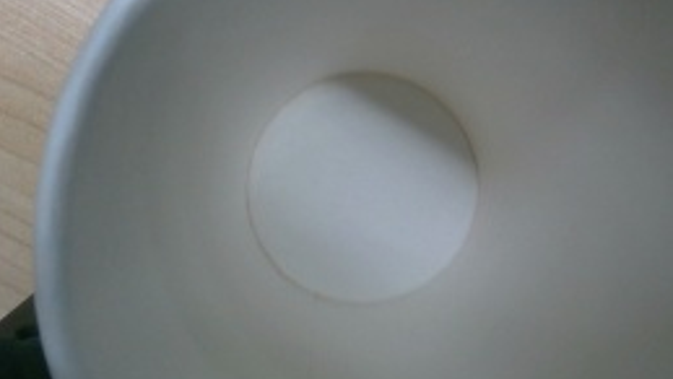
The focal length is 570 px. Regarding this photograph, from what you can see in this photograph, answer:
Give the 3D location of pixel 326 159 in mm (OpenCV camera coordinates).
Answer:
(-2, -7, 131)

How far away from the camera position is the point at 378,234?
0.135 meters

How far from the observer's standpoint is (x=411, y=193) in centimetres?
13.5

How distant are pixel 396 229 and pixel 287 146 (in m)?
0.033

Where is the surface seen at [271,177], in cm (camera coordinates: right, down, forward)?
(-1.4, -0.3, 13.0)

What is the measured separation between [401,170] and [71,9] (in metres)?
0.090

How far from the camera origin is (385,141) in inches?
5.20

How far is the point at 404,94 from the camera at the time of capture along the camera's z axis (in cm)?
13.0

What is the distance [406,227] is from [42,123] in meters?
0.093

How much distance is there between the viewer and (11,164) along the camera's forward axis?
14.4 cm

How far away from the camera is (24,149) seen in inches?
5.68

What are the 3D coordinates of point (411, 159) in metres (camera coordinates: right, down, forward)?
(0.018, -0.007, 0.134)

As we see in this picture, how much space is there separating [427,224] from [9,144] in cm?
10.4

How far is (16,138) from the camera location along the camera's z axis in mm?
144

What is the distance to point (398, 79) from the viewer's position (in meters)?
0.129

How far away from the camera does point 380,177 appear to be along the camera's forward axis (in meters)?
0.134
